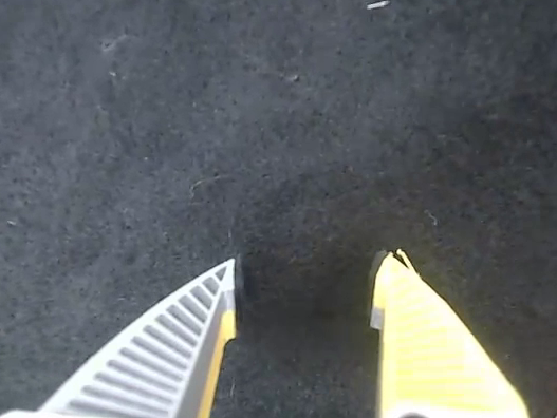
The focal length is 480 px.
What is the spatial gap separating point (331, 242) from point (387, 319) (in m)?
0.031

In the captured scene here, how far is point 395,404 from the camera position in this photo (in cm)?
7.9

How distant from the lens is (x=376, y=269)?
12.8 centimetres

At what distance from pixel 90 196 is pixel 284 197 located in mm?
50

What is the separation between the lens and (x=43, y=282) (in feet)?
0.421

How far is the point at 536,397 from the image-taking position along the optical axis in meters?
0.144

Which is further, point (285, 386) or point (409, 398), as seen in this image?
point (285, 386)

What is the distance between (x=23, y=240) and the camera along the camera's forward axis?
0.410 feet

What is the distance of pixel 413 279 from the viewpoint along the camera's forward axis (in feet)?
0.378

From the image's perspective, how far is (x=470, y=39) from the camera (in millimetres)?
116

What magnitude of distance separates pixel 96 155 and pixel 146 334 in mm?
49

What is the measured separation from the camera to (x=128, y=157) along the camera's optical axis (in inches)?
4.73

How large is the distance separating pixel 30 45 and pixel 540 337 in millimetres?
155

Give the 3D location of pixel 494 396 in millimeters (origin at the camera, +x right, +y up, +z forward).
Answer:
(36, -31, 82)

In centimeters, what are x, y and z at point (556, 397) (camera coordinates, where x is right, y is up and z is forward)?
(8.2, -5.6, 14.5)

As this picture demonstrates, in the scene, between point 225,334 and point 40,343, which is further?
point 40,343

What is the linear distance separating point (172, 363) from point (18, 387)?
0.246ft

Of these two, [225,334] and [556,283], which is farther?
[556,283]

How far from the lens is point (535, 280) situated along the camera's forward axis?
134 millimetres

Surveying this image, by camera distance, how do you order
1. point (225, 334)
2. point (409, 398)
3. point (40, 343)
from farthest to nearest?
point (40, 343)
point (225, 334)
point (409, 398)

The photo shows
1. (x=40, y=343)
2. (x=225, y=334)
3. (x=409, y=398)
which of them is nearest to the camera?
(x=409, y=398)

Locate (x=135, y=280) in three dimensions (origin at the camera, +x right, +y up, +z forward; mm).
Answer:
(-38, -19, 129)

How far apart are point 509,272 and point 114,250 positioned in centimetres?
10.7
